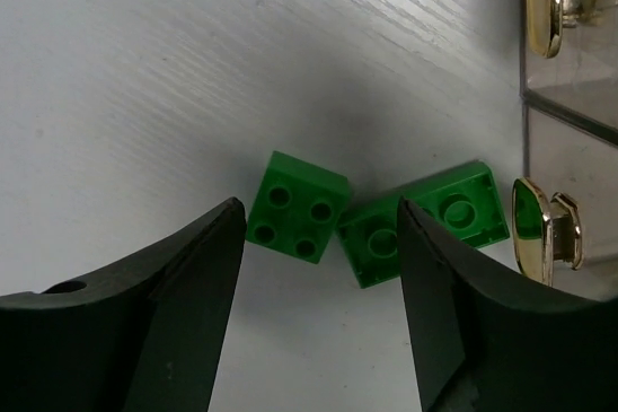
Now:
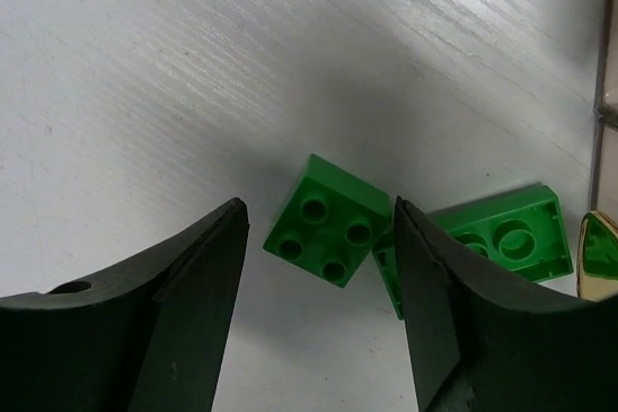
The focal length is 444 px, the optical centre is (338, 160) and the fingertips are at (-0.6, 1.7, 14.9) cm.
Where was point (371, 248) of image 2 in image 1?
[335, 224]
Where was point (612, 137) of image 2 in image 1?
[535, 115]
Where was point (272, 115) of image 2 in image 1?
[242, 111]
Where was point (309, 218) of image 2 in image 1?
[276, 204]
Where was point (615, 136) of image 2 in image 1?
[536, 114]
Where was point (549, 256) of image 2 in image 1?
[489, 224]
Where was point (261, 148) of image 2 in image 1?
[234, 141]
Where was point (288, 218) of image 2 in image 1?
[259, 207]
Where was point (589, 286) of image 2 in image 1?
[522, 247]
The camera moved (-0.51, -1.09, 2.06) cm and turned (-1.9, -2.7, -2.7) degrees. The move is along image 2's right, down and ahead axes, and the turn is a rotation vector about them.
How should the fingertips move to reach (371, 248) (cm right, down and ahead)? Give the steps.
Match in image 1: (335, 224)
Lens distortion: small
Corrected for the turn = (335, 224) rotated by (1.9, 2.7, 2.7) degrees = (353, 209)
Shift in y = 209 - 248 = -39 px
Pixels from centre = 209 - 160 = 49 px
Depth = (focal length · move down - pixels from centre · move ahead) / shift = (444 · (-1.09) - 49 · 2.06) / (-39) = (-483.96 - 100.94) / (-39) = -584.9 / (-39) = 15.0 cm
Right of the camera = (x - centre x) · depth / focal length = (371 - 338) · 15.0 / 444 = 1.1 cm
Down from the camera = (y - centre y) · depth / focal length = (248 - 160) · 15.0 / 444 = 3.0 cm
Offset = (right, down, depth) - fingertips = (1.1, 3.0, 15.0) - (-0.6, 1.7, 14.9) = (1.7, 1.3, 0.1) cm
Between the fingers? yes
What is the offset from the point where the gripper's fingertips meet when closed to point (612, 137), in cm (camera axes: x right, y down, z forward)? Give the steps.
Match in image 1: (535, 115)
Lens distortion: small
Corrected for the turn = (535, 115) rotated by (1.9, 2.7, 2.7) degrees = (564, 109)
Shift in x = 564 - 612 = -48 px
Pixels from centre = 564 - 338 = 226 px
Depth = (focal length · move right - pixels from centre · move ahead) / shift = (444 · (-0.51) - 226 · 2.06) / (-48) = (-226.44 - 465.56) / (-48) = -692 / (-48) = 14.4 cm
Right of the camera = (x - centre x) · depth / focal length = (612 - 338) · 14.4 / 444 = 8.9 cm
Down from the camera = (y - centre y) · depth / focal length = (137 - 160) · 14.4 / 444 = -0.7 cm
Offset = (right, down, depth) - fingertips = (8.9, -0.7, 14.4) - (-0.6, 1.7, 14.9) = (9.5, -2.4, -0.5) cm
Between the fingers? no
